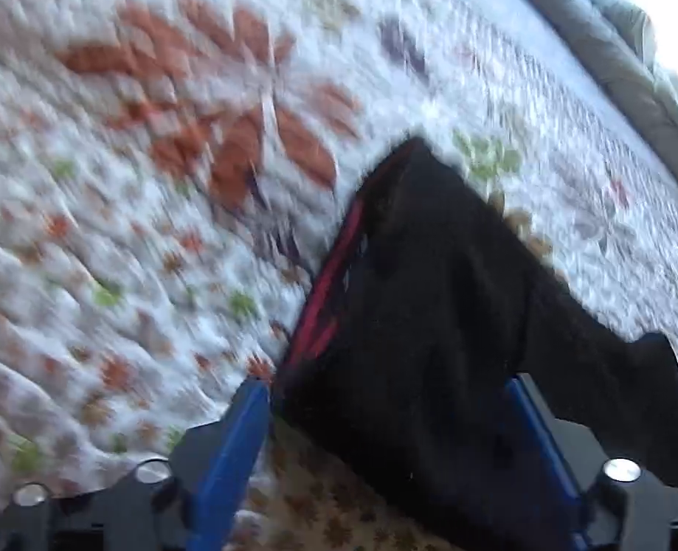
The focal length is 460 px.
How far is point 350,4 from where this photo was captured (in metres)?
0.364

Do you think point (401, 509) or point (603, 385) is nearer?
point (401, 509)

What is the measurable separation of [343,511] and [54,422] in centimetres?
11.6

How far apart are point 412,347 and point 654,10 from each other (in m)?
2.195

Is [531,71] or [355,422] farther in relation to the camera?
[531,71]

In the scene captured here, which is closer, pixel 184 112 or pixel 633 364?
pixel 184 112

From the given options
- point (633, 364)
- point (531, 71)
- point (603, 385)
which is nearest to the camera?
point (603, 385)

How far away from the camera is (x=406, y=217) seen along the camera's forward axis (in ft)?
0.634

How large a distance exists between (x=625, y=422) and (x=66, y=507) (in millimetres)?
343

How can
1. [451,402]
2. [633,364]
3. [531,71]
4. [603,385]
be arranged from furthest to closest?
[531,71]
[633,364]
[603,385]
[451,402]

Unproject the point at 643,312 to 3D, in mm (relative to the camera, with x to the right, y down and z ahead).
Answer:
(320, 41, 400)

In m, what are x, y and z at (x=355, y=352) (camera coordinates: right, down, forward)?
(0.006, 0.028, 0.160)

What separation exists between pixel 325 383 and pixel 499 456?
9.1cm

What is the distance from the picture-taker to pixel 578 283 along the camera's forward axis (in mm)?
351

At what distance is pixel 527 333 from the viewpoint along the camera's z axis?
0.722ft

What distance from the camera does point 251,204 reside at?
0.216m

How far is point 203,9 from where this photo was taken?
9.89 inches

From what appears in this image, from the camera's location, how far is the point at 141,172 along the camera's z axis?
7.50 inches

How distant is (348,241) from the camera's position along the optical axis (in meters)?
0.225

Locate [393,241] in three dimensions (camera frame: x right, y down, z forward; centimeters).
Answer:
(2.3, -1.4, 18.7)

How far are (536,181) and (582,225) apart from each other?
0.228 ft

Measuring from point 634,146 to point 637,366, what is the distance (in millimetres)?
666

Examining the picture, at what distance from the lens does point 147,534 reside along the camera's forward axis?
0.197ft
